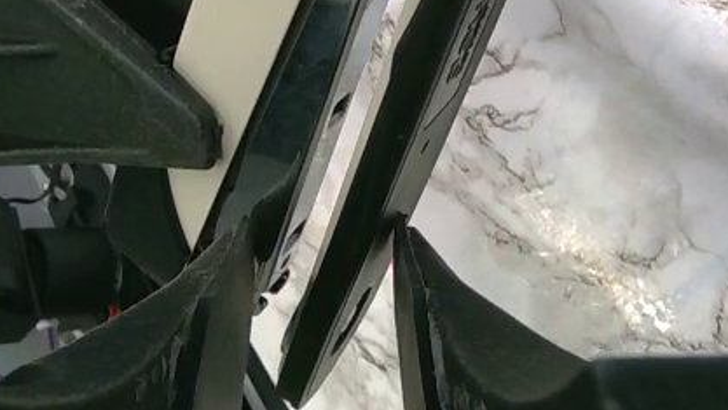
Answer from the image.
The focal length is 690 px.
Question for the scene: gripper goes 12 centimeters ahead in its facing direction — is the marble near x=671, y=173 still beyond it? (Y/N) N.
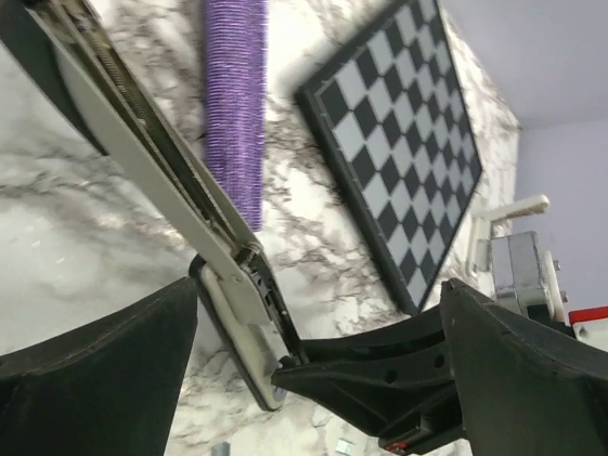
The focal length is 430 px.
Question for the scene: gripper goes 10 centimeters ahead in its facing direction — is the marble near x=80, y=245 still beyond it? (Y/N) N.
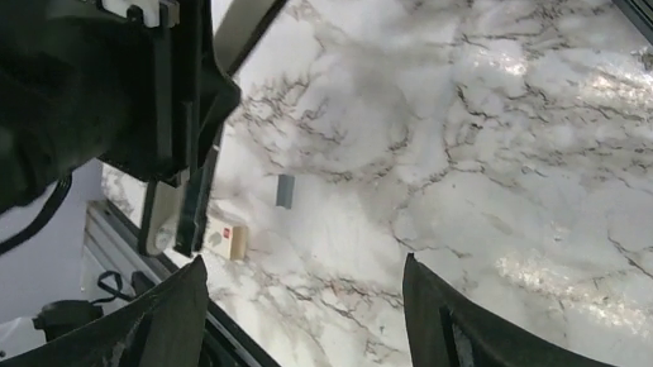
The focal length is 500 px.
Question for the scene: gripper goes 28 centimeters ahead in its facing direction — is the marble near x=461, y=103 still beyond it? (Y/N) N.
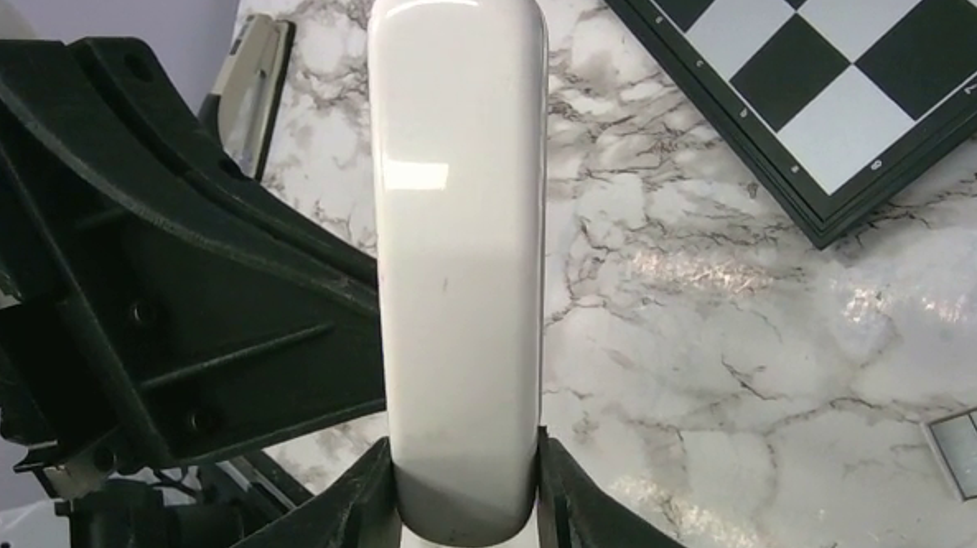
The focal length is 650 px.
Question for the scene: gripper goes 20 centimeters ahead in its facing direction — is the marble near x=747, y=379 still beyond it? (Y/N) N.
